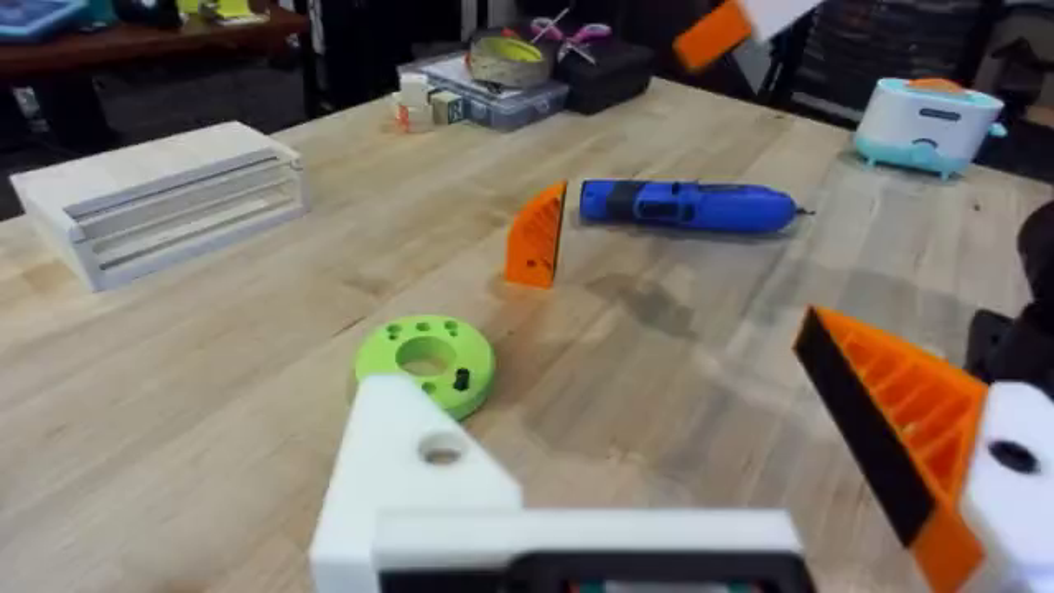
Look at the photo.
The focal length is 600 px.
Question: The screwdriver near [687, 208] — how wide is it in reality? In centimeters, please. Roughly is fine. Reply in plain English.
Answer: My estimate is 4 cm.

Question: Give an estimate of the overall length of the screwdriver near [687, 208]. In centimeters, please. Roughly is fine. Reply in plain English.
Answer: Looks like 22 cm.

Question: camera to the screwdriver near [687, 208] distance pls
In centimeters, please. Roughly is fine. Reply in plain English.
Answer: The depth is 55 cm.

